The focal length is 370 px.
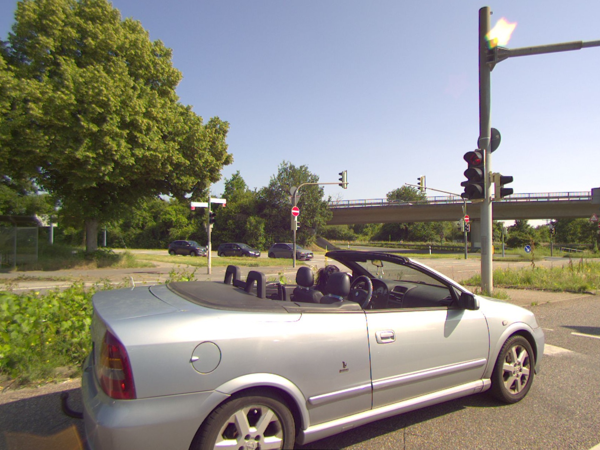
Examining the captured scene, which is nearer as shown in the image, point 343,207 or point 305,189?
point 305,189

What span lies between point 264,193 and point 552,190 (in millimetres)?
39240

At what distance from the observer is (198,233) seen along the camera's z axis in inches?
2050

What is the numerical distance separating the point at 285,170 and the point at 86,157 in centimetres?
3370

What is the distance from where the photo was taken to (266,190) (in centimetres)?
5066

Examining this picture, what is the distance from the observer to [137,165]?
17.9 metres

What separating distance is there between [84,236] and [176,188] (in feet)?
18.7

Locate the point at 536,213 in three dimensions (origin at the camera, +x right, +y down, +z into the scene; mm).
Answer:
(35365, -1581, 54736)

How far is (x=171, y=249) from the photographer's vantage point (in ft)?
124

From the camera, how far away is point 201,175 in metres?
21.1

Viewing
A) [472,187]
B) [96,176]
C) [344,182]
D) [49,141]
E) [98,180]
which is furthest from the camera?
[344,182]

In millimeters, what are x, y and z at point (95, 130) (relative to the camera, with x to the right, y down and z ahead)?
(-9192, -4089, 16785)

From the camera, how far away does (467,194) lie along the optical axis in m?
8.67

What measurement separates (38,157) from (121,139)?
14.3 ft

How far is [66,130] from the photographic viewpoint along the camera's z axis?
55.3ft

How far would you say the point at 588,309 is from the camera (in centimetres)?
712

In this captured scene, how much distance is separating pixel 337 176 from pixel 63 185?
645 inches

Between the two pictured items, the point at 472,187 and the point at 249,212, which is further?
the point at 249,212

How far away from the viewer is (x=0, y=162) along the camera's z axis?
55.9 ft

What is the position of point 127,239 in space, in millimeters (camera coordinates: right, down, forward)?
(-26697, 2207, 57634)

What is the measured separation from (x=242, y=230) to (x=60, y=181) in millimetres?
31369

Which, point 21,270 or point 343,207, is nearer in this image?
point 21,270

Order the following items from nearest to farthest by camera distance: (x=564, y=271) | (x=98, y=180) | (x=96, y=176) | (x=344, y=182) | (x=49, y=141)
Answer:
(x=564, y=271) → (x=49, y=141) → (x=96, y=176) → (x=98, y=180) → (x=344, y=182)
